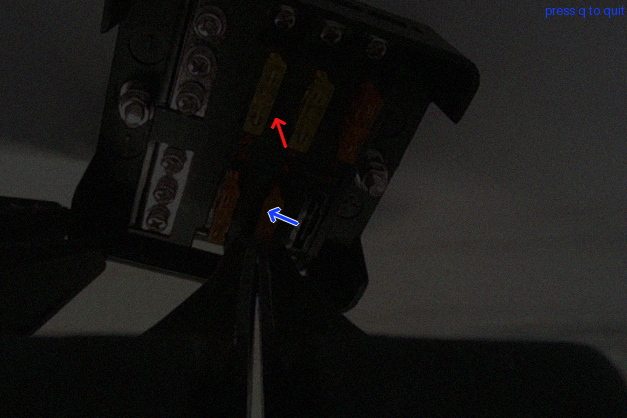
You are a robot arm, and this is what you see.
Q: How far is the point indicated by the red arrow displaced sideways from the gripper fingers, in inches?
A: right by 0.3 inches
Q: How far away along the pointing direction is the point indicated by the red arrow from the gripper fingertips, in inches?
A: about 0.5 inches
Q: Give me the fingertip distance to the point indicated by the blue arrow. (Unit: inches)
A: about 0.8 inches
